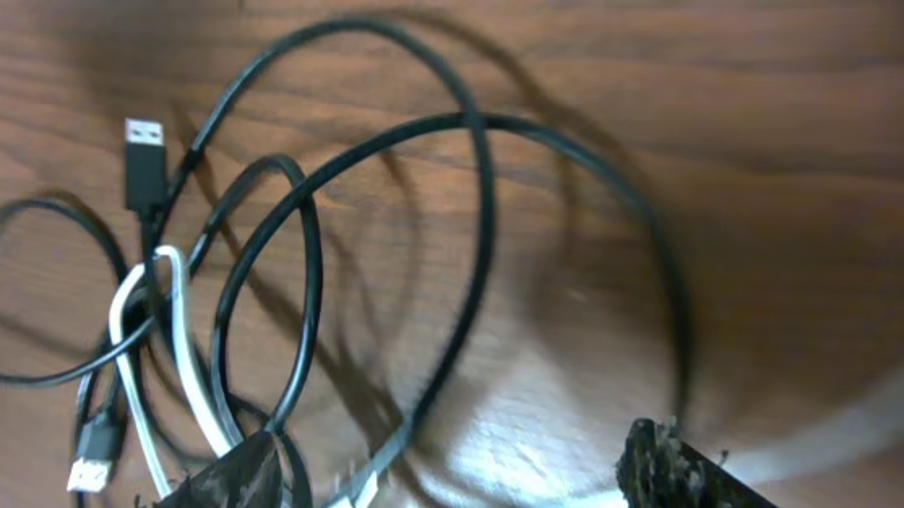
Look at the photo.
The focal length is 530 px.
[request] how long the black USB plug at <103, 437> in real life
[m]
[reply] 0.037 meters
[request] Let me know the depth of the black USB plug at <103, 437>. [m]
[reply] 0.220 meters
